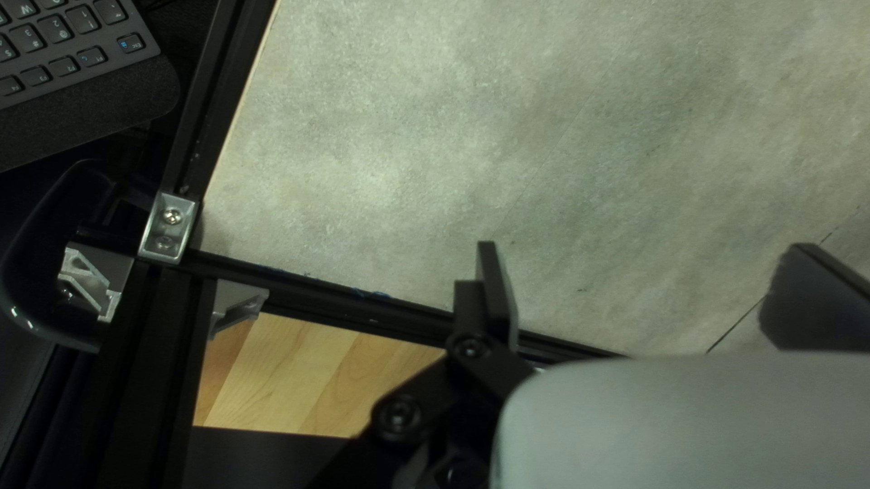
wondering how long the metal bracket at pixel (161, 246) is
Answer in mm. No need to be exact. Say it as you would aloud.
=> Thirty-four millimetres.
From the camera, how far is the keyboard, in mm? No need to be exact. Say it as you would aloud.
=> Three hundred thirty millimetres.
